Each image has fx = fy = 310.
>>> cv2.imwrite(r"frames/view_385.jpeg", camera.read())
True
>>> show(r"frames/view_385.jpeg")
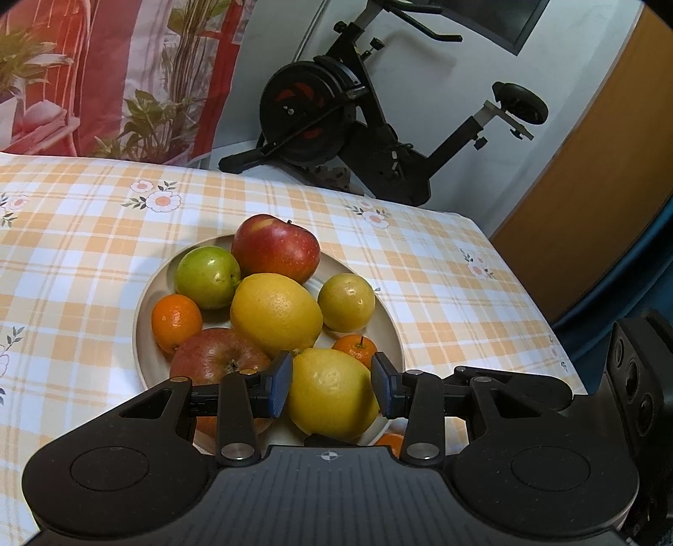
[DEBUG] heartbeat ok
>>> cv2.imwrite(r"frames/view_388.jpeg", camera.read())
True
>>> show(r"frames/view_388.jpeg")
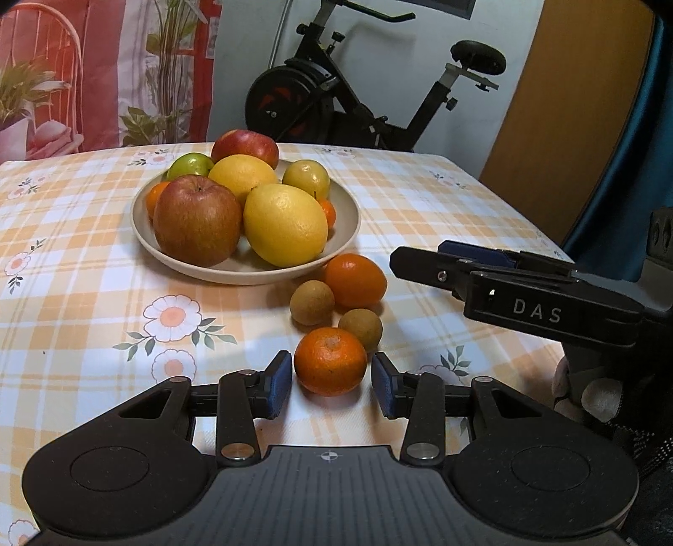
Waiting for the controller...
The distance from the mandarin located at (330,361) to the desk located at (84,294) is eighteen centimetres.
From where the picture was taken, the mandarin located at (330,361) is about fourteen centimetres away.
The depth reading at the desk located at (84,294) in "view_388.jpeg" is seventeen centimetres.
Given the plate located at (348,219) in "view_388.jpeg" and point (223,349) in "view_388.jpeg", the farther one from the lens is the plate located at (348,219) in "view_388.jpeg".
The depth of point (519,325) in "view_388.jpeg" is eleven centimetres.
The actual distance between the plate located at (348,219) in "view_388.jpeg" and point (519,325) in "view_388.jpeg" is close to nineteen centimetres.
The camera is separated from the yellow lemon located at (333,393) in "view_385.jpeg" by fifteen centimetres.
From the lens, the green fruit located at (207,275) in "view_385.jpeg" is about twenty centimetres away.
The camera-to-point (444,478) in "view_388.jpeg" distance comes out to five centimetres.
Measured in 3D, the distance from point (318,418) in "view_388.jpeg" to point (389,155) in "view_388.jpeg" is forty-six centimetres.
